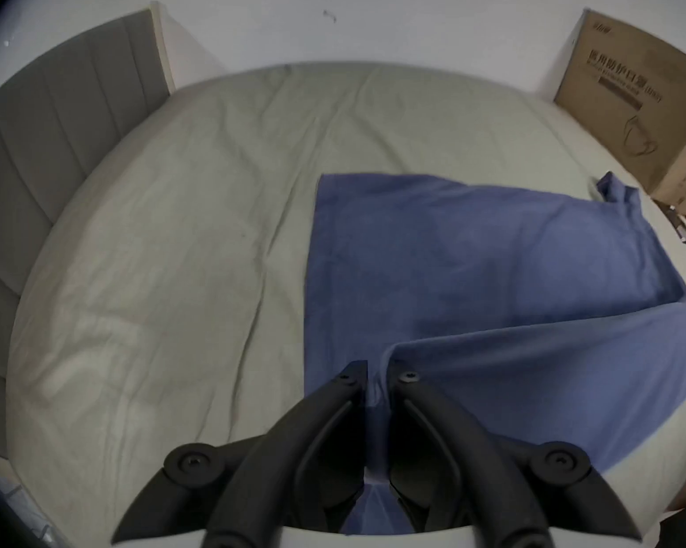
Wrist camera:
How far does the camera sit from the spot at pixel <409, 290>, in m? ~0.194 metres
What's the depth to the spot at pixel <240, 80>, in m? ~0.548 metres
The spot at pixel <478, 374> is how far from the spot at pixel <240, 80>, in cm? ~84.3 centimetres
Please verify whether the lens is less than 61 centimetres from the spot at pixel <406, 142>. yes
